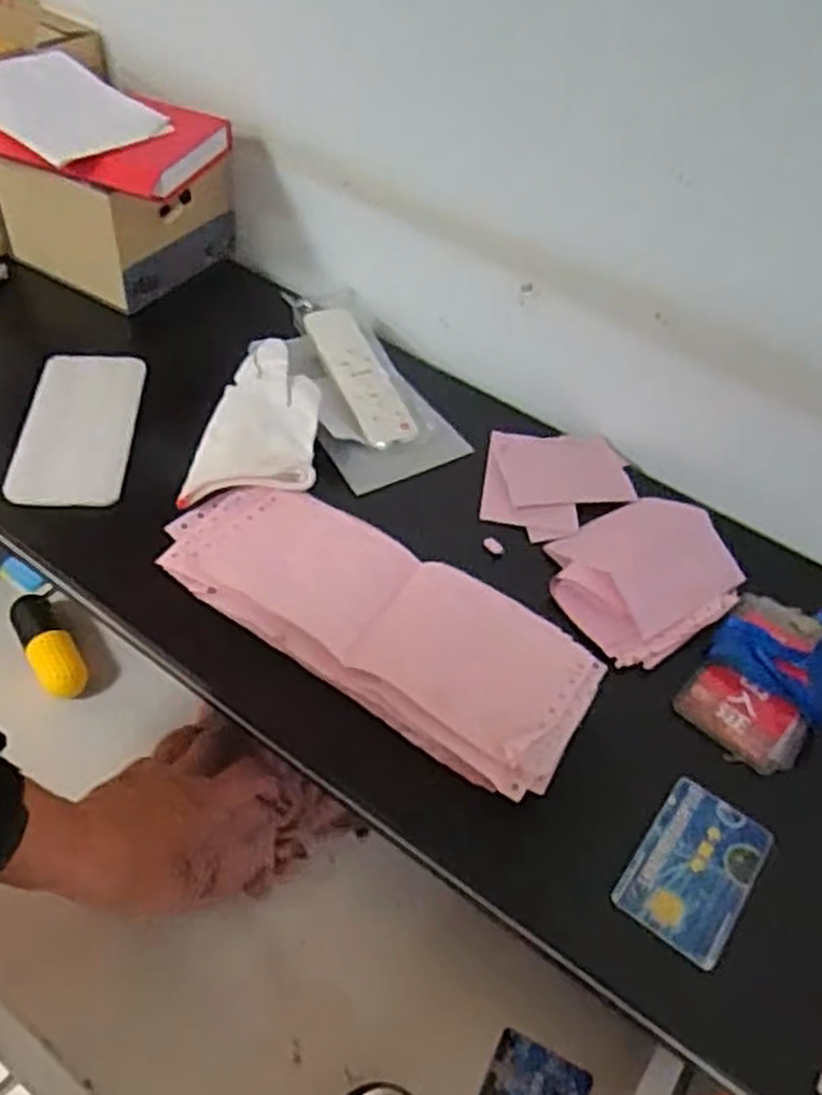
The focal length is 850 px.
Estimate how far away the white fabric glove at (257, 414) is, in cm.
59.6
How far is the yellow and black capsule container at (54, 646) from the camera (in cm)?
60.7
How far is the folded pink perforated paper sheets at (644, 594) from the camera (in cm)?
55.0
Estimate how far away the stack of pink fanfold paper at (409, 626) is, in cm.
50.4
